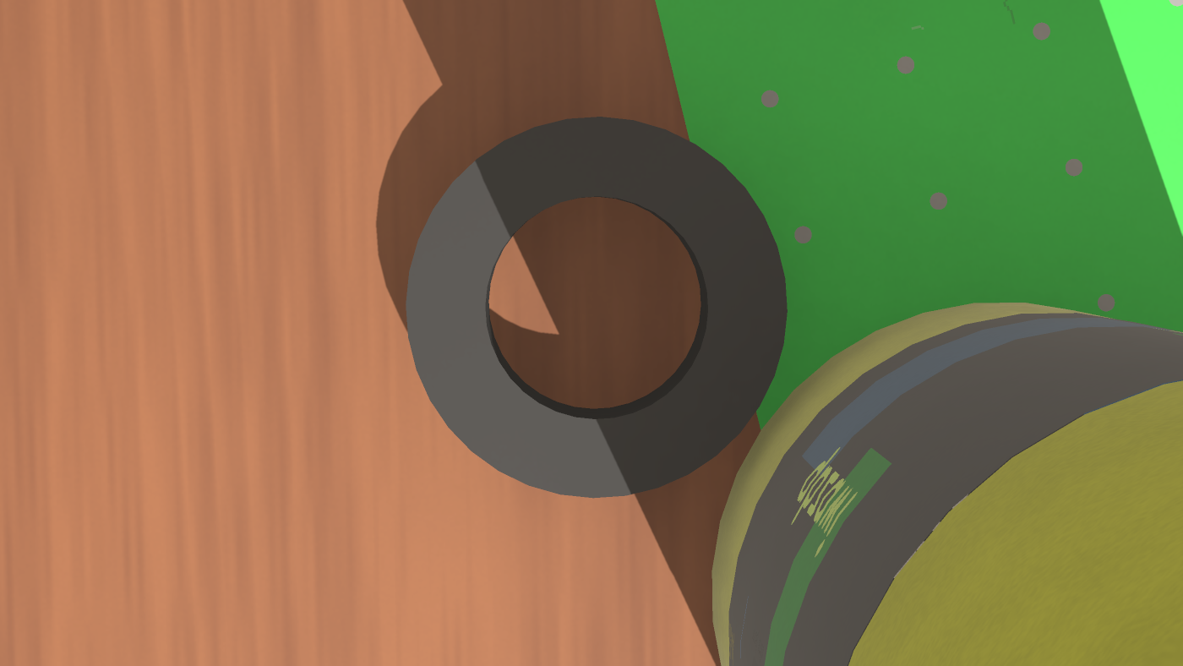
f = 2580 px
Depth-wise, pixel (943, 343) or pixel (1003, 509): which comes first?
Pixel (1003, 509) is nearer the lens.
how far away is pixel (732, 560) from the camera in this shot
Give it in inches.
Maybe 14.1 in.
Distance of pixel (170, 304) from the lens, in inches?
About 15.3 in from the camera.
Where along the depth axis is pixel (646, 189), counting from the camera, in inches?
Estimated at 14.5 in.
